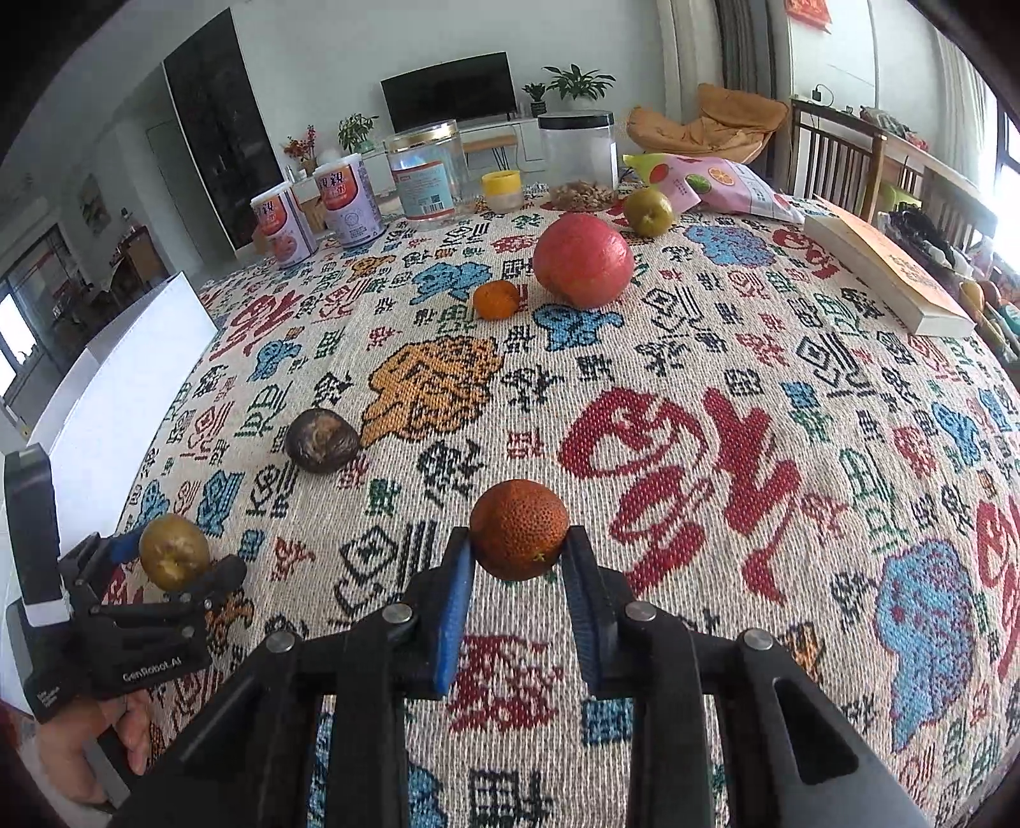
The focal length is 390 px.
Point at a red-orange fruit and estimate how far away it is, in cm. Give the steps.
Location: (518, 524)
Edge pixels: (499, 578), (532, 481)
Size in pixels = √((532 − 499)² + (578 − 481)²) = 102 px
Real size ≈ 3.1 cm
Distance from the camera = focal length × real size ÷ size in pixels = 390 × 3.1 ÷ 102 = 11.9 cm
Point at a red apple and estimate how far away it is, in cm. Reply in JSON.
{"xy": [582, 260], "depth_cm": 22.0}
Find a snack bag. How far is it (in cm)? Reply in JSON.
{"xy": [724, 185], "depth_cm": 31.9}
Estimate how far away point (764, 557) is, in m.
0.137
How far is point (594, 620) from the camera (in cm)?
7.3
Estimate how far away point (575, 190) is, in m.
0.375
